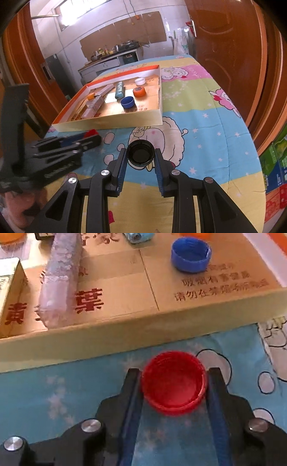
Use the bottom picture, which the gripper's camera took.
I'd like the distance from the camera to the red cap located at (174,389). about 12.2 centimetres
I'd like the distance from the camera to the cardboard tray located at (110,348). about 14.5 centimetres
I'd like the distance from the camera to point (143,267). about 18.8 centimetres
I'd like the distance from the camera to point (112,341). about 14.0 centimetres
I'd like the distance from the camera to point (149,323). about 13.3 centimetres
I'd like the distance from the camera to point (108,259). about 19.1 centimetres
